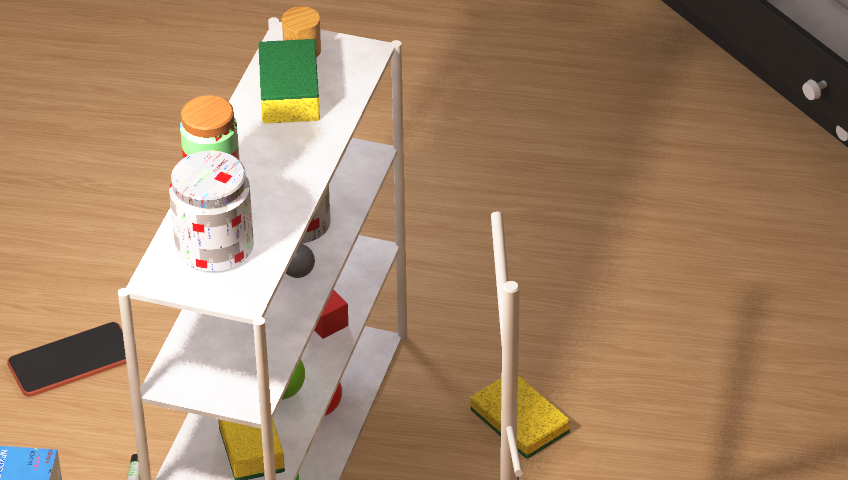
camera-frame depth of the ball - 3.10 m
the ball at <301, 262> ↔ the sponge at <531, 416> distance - 0.44 m
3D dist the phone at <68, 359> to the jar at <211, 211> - 0.71 m
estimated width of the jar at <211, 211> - 0.08 m
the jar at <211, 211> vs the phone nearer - the jar
